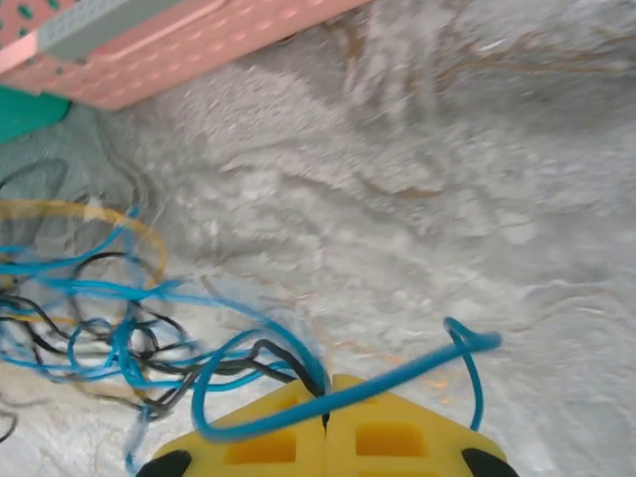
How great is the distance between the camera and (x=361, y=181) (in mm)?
203

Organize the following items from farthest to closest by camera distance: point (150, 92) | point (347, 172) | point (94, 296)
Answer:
point (94, 296) → point (150, 92) → point (347, 172)

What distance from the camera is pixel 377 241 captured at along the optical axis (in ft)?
0.646

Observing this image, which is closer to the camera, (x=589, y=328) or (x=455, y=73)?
(x=589, y=328)

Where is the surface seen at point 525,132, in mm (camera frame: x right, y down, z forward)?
(82, -42, 172)

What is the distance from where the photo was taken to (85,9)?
0.562 ft

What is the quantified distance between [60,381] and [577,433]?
0.301 meters

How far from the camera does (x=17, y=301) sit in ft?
1.058

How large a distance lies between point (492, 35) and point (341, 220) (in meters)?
0.101

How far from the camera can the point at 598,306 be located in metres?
0.156

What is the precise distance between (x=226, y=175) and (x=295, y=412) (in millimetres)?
182

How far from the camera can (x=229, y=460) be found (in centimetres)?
6.4

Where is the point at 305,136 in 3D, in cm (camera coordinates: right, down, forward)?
(-0.6, -5.1, 21.8)

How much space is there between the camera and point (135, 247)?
26.9cm

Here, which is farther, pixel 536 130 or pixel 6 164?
pixel 6 164

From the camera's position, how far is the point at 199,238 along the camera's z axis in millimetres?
246

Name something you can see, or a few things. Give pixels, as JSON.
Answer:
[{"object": "blue cable", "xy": [341, 395]}]

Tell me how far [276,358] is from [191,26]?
0.162 meters
